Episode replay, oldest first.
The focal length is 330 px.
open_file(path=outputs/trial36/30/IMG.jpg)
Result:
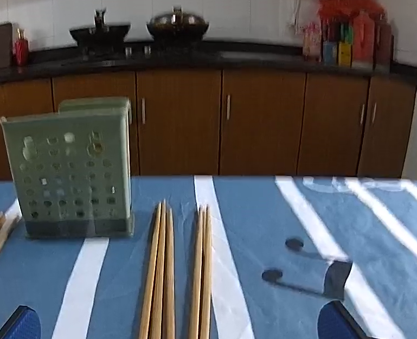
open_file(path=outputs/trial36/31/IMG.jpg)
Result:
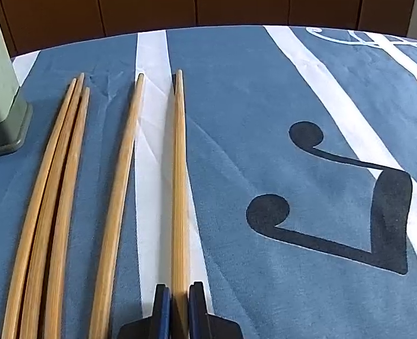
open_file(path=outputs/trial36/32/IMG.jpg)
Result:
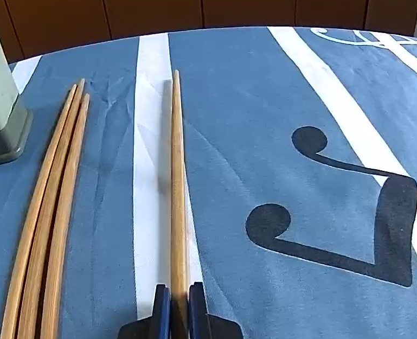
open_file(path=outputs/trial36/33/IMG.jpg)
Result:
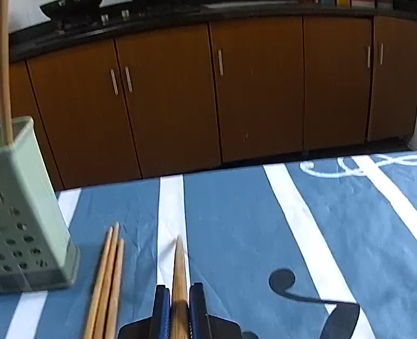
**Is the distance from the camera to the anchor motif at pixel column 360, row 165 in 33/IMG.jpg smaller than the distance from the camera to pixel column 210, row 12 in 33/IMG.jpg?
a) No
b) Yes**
b)

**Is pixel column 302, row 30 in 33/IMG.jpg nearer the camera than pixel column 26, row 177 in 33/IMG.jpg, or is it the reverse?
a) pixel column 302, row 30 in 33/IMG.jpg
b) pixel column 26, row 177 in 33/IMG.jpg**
b)

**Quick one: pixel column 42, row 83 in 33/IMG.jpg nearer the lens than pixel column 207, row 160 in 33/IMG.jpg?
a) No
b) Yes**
b)

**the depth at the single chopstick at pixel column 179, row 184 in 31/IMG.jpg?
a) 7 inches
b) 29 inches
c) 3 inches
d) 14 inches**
a)

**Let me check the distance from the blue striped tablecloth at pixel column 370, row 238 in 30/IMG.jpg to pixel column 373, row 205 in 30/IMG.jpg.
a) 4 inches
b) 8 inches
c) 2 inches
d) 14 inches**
a)

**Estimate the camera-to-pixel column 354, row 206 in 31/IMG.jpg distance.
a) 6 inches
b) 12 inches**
a)

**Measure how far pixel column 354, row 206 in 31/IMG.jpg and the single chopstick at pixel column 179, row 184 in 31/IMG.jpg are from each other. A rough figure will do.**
4 inches.

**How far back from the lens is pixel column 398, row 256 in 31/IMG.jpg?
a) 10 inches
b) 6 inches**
b)

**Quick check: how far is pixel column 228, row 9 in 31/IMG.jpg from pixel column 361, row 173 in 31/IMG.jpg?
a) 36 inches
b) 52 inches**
b)

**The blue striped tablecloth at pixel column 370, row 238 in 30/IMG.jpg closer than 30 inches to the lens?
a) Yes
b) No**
a)

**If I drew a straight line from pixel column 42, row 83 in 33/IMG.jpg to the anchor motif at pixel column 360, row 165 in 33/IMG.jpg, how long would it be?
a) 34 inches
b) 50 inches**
b)

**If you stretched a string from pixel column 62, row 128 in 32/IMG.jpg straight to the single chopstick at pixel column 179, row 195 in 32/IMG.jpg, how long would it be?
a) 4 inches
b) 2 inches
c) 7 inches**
a)

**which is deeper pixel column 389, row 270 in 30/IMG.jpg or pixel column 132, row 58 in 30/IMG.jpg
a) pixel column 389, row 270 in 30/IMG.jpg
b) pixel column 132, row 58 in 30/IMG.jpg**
b)

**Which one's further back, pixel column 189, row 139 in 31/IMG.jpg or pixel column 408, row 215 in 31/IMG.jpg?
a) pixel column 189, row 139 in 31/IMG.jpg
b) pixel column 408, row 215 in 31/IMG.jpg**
a)

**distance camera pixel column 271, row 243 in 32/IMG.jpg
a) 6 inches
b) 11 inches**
a)

